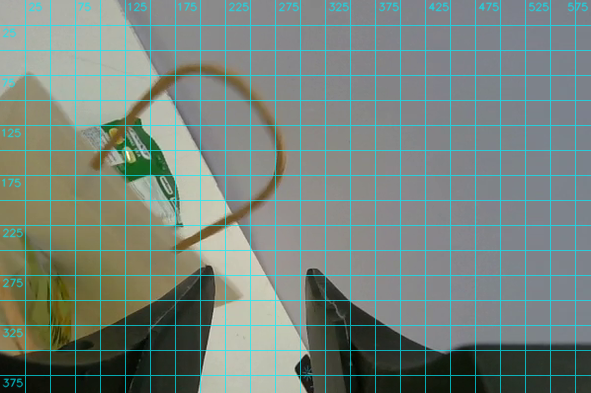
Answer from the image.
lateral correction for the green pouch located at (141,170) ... left
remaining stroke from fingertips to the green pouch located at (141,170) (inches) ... 8.6
